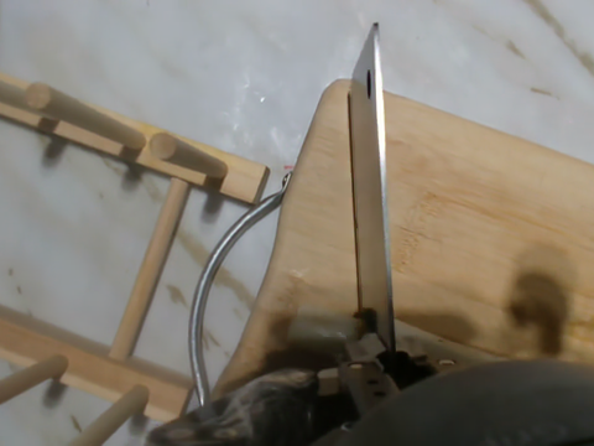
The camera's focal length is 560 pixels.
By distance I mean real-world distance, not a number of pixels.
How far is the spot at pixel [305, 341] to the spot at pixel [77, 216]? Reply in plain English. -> The spot at pixel [305, 341] and the spot at pixel [77, 216] are 135mm apart.
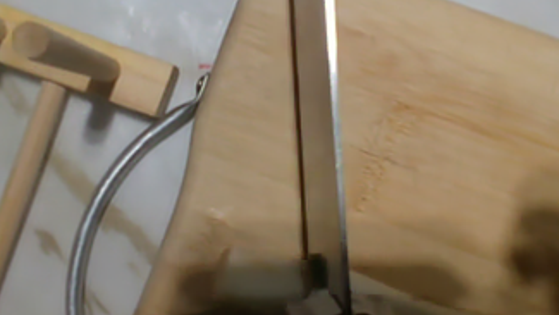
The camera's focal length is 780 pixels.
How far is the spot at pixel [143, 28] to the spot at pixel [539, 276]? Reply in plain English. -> The spot at pixel [143, 28] and the spot at pixel [539, 276] are 163mm apart.
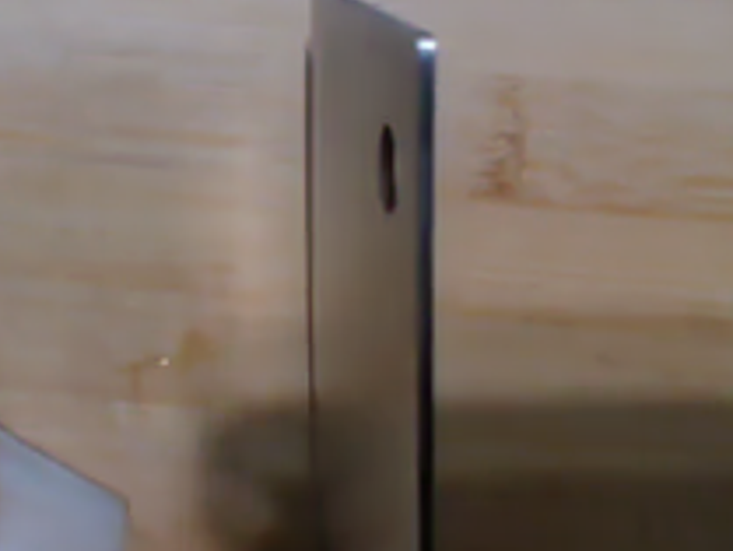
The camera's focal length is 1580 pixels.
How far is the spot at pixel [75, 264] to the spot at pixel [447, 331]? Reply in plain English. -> The spot at pixel [75, 264] and the spot at pixel [447, 331] are 63mm apart.
